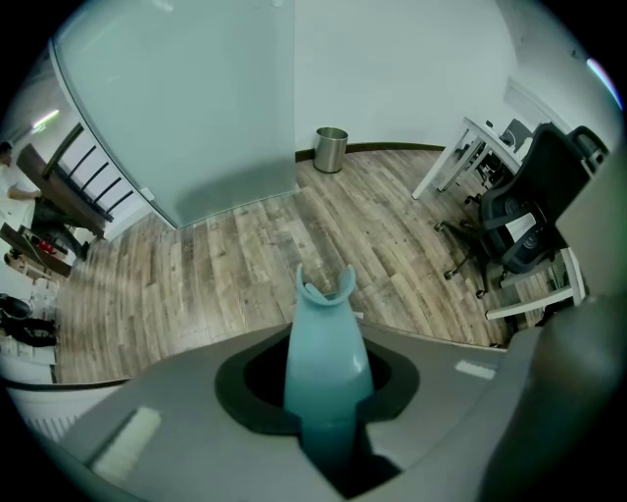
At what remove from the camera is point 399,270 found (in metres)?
0.776

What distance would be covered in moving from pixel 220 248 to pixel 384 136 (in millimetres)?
1766

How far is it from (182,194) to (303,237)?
2.457 ft

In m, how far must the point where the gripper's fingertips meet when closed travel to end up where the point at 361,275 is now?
0.692

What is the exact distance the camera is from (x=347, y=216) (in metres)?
0.911

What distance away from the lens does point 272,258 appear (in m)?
0.764

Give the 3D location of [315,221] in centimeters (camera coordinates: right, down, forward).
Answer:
(1.9, -18.3, 88.0)

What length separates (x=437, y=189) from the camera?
1158mm

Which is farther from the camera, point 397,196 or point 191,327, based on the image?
point 397,196

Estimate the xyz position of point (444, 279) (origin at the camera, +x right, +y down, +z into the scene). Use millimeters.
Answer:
(856, 187, 763)

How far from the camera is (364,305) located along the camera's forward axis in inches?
26.99

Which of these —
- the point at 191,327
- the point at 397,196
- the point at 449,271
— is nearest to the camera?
the point at 191,327

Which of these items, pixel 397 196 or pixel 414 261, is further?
pixel 397 196

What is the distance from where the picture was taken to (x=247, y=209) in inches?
35.12

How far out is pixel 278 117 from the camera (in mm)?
544

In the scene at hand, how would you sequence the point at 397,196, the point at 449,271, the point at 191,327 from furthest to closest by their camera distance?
the point at 397,196, the point at 449,271, the point at 191,327

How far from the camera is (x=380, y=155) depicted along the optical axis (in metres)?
1.297

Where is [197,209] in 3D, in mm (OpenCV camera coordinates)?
(-723, -264, 768)

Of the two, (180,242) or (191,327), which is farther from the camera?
(180,242)

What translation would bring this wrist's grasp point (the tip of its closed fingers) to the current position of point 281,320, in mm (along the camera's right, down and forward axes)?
(-152, 266, 528)

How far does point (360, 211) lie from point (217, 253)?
36.32 inches

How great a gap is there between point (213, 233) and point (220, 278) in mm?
306

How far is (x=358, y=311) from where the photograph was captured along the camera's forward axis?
2.204 feet

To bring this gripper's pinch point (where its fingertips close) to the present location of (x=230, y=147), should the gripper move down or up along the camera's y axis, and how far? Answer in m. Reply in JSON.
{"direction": "up", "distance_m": 0.562}

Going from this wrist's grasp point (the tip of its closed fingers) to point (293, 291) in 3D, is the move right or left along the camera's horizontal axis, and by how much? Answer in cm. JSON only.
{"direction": "left", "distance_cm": 10.2}

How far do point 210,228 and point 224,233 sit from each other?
0.125 m

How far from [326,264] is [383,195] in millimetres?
727
